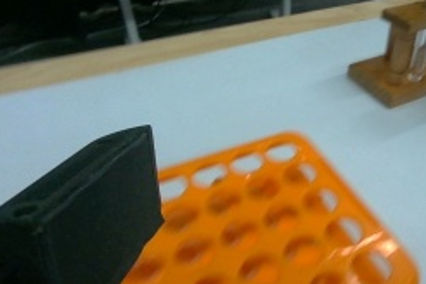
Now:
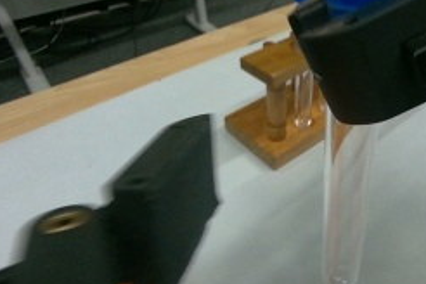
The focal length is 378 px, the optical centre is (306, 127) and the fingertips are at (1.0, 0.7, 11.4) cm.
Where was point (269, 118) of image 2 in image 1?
[392, 66]
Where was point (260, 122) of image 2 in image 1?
[380, 71]
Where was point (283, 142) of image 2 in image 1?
[400, 87]
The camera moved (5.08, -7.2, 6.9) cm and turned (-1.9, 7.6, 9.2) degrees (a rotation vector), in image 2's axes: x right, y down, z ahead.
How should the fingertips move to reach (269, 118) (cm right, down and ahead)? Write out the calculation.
In image 1: (392, 66)
Lens distortion: small
With the camera's turn undone = (392, 66) rotated by (1.9, -7.6, -9.2) degrees = (329, 46)
Shift in y = 46 - 118 = -72 px
Pixels from centre = 46 - 127 = -81 px
Depth = (focal length * move down - pixels from centre * move ahead) / shift = (378 * (-7.2) - (-81) * 6.9) / (-72) = (-2721.6 - (-558.9)) / (-72) = -2162.7 / (-72) = 30.0 cm
Right of the camera = (x - centre x) * depth / focal length = (269 - 306) * 30.0 / 378 = -2.9 cm
Down from the camera = (y - centre y) * depth / focal length = (118 - 127) * 30.0 / 378 = -0.7 cm
Offset = (right, down, depth) - fingertips = (-2.9, -0.7, 30.0) - (1.0, 0.7, 11.4) = (-3.9, -1.4, 18.6) cm
Would closing now pinch that exact spot? no
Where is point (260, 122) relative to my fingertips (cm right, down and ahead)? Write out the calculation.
In image 1: (380, 71)
Lens distortion: small
With the camera's turn undone = (380, 71) rotated by (1.9, -7.6, -9.2) degrees = (319, 52)
Shift in y = 52 - 122 = -70 px
Pixels from centre = 52 - 127 = -75 px
Depth = (focal length * move down - pixels from centre * move ahead) / shift = (378 * (-7.2) - (-75) * 6.9) / (-70) = (-2721.6 - (-517.5)) / (-70) = -2204.1 / (-70) = 31.5 cm
Right of the camera = (x - centre x) * depth / focal length = (260 - 306) * 31.5 / 378 = -3.8 cm
Down from the camera = (y - centre y) * depth / focal length = (122 - 127) * 31.5 / 378 = -0.4 cm
Offset = (right, down, depth) - fingertips = (-3.8, -0.4, 31.5) - (1.0, 0.7, 11.4) = (-4.8, -1.1, 20.1) cm
Would closing now pinch that exact spot? no
